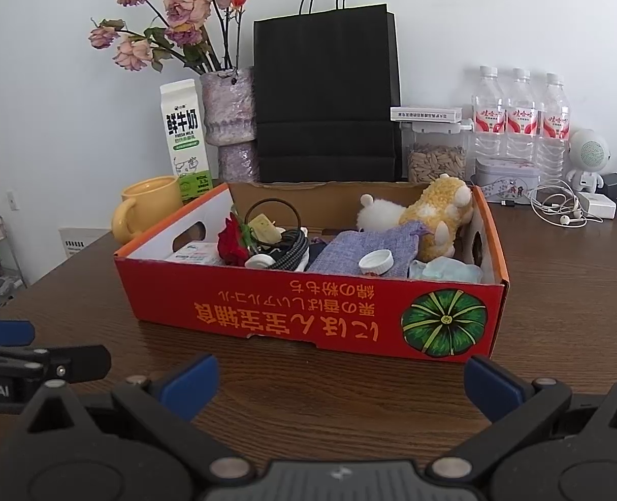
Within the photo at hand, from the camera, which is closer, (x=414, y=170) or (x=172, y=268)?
(x=172, y=268)

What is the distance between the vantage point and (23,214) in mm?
1289

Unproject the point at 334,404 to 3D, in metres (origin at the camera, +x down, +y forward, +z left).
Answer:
(0.102, 0.235, -0.016)

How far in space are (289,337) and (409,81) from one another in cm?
56.3

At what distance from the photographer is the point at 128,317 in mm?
355

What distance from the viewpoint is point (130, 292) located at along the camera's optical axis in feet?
1.08

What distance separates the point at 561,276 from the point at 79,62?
1253mm

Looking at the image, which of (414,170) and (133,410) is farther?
(414,170)

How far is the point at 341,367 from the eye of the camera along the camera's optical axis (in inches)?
10.46

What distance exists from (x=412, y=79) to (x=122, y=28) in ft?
2.00

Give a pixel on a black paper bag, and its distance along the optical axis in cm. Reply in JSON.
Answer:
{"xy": [327, 94], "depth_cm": 60.4}

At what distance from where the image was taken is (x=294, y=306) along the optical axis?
0.27m

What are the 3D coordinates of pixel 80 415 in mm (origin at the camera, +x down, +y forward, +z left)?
(34, 64, 50)

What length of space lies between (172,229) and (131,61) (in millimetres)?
406

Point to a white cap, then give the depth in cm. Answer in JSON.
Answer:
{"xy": [376, 262], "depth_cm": 31.4}

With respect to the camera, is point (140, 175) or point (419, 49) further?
point (140, 175)

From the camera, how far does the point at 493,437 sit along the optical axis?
6.0 cm

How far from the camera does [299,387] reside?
252mm

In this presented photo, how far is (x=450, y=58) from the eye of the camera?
1.960ft
